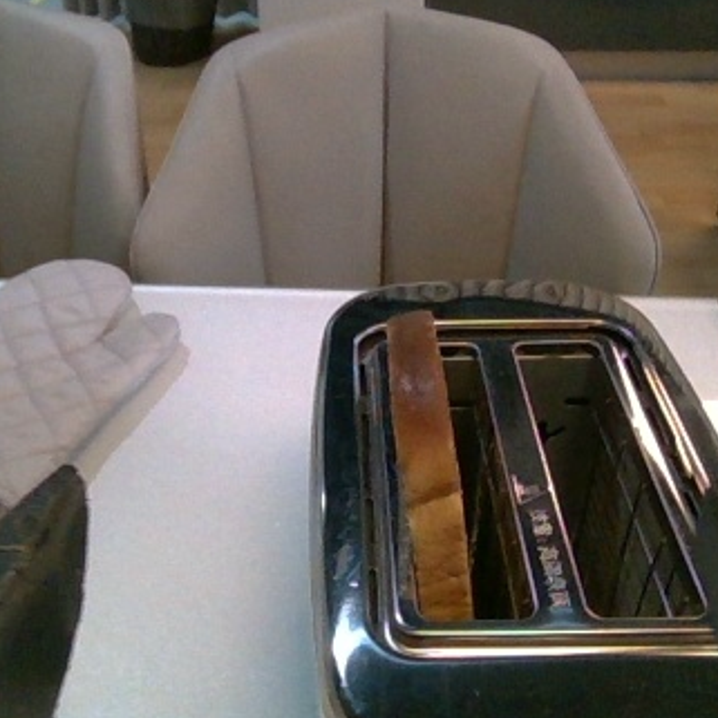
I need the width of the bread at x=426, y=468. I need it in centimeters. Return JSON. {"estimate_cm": 2.1}
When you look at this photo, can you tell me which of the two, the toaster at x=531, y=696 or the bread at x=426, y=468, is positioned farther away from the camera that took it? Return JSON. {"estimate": "bread"}
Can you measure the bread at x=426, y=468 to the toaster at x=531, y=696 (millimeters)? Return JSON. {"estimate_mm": 81}
